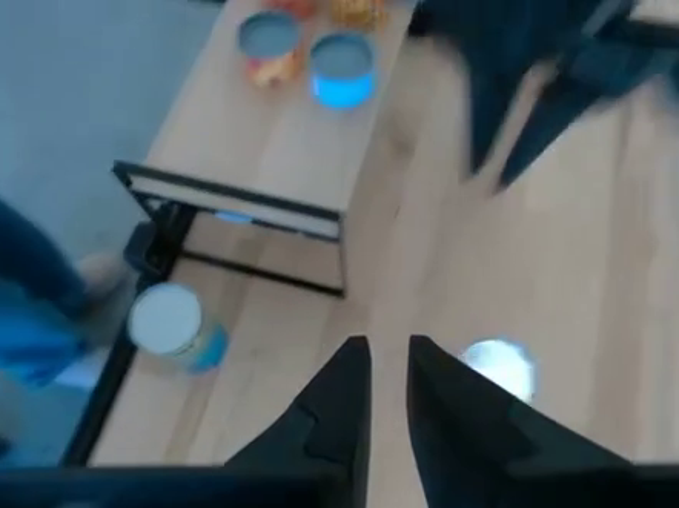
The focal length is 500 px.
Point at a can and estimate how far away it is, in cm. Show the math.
Location: (271, 46)
Edge pixels: (245, 55), (301, 40)
Apparent size = sqrt((301 - 245)^2 + (55 - 40)^2) = 58 px
True size: about 5.5 cm
Depth = focal length * true size / apparent size = 500 * 5.5 / 58 = 47.4 cm
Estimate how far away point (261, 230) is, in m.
0.60
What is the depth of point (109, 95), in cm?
178.5
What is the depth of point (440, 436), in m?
0.08
